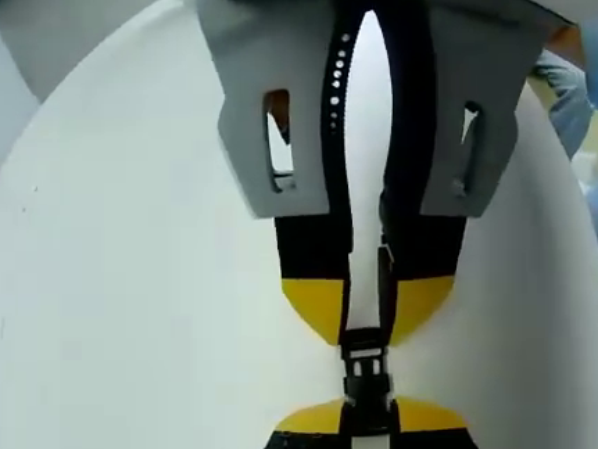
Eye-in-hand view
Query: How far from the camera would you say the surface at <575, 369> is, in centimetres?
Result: It's about 8.6 cm away.
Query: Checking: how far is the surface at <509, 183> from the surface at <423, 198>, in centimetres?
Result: Around 12.5 cm, point to point.
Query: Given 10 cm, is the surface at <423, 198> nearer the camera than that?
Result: yes
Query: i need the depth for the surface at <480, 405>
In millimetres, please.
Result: I'd say 95 mm.
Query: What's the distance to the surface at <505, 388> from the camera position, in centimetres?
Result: About 9.5 cm.
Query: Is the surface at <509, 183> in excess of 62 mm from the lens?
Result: yes
